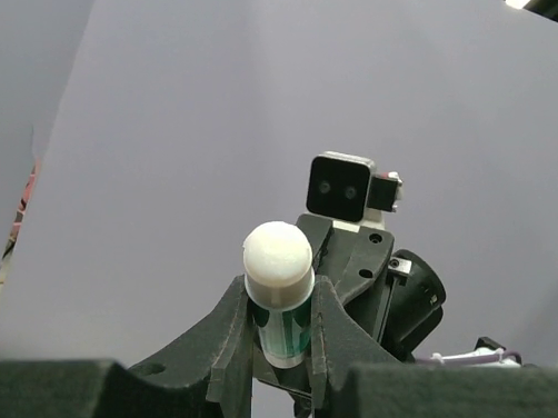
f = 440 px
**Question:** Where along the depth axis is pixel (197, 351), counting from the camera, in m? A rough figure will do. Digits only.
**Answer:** 0.08

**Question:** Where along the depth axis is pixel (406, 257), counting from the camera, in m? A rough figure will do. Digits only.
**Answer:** 0.34

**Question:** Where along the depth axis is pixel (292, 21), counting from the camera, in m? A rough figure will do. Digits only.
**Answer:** 0.75

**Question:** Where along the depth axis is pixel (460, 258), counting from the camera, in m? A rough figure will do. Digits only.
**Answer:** 0.75

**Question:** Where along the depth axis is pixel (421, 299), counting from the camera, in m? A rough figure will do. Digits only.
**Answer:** 0.33

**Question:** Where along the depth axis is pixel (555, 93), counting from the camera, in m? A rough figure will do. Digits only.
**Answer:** 0.70

